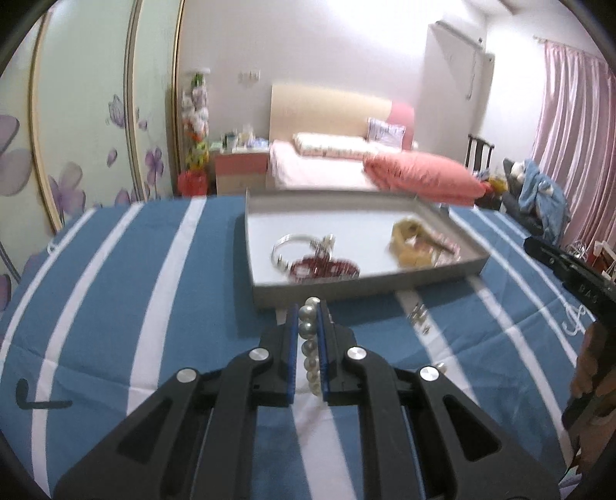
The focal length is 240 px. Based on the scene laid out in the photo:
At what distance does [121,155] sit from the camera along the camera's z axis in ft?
3.06

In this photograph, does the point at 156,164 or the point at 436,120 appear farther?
the point at 436,120

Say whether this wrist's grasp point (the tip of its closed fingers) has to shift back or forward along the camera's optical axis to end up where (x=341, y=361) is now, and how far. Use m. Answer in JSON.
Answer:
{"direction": "back", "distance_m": 0.058}

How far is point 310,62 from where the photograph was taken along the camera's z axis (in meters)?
1.60

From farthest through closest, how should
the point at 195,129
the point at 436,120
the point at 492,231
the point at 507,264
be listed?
the point at 436,120 → the point at 195,129 → the point at 492,231 → the point at 507,264

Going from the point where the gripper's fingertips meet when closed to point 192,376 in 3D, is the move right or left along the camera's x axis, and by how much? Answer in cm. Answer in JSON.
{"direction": "left", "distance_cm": 3.4}

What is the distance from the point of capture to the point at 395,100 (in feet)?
6.30

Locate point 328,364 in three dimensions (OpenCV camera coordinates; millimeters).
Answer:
(7, 37, 71)

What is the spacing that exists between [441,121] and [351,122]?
118.3cm

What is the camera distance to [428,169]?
1.15 meters

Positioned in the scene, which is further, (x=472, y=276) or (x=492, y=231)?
(x=492, y=231)

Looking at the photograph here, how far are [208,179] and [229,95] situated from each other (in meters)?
0.78

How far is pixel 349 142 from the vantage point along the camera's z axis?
1.85 metres

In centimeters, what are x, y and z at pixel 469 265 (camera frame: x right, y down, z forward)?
(21.2, 2.0, 25.8)

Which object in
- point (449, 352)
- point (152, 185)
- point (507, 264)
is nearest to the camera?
point (449, 352)

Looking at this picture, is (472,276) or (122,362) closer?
(122,362)

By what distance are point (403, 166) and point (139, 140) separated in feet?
5.16

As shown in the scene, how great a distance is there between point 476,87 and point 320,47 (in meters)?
2.07

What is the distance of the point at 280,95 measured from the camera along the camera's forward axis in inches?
67.07

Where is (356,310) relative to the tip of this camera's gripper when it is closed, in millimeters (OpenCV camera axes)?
(47, 23, 90)

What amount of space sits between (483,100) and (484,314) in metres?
3.32

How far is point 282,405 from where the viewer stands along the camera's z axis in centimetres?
6.1

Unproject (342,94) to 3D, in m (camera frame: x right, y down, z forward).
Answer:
(0.312, -1.409, 1.784)

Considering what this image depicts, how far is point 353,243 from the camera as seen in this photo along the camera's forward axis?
312 millimetres

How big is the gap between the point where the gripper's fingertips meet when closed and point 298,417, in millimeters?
82

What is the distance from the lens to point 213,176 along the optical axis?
1.86 m

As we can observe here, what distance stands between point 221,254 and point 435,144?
2.85m
